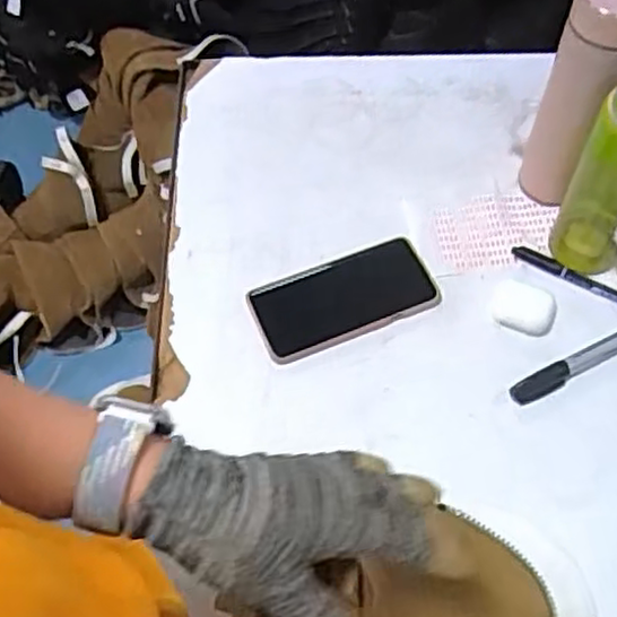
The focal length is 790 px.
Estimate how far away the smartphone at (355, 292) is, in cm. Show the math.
Opposite edges: (259, 331), (427, 270)
Real size parallel to the image plane: about 16.1 cm
Size in pixels = sqrt((427 - 259)^2 + (331 - 270)^2) = 179 px
Distance from the camera = focal length * real size / size in pixels = 790 * 16.1 / 179 = 71.1 cm
